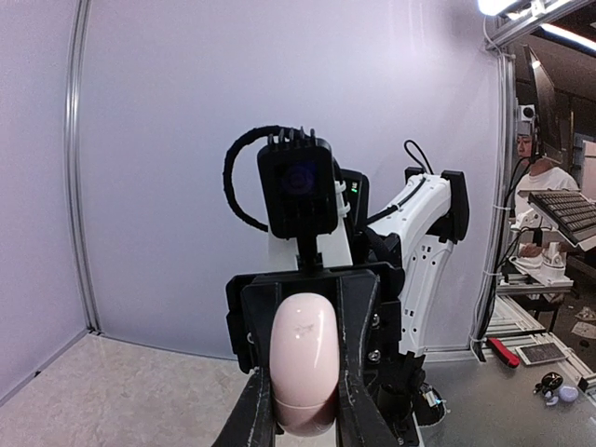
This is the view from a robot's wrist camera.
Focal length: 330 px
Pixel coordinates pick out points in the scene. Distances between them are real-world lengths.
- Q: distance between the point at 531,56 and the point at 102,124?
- 0.939 m
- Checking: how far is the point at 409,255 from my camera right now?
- 0.358 m
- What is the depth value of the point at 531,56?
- 0.452 m
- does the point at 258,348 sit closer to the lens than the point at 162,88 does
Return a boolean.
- true
